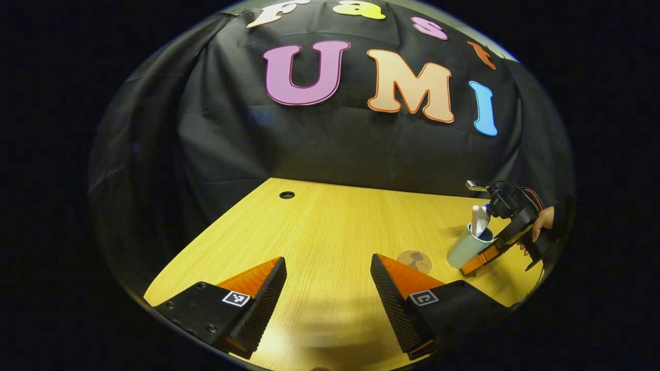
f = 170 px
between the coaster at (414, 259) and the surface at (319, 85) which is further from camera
the surface at (319, 85)

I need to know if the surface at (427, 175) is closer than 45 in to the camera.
yes

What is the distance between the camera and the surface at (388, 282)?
93 mm

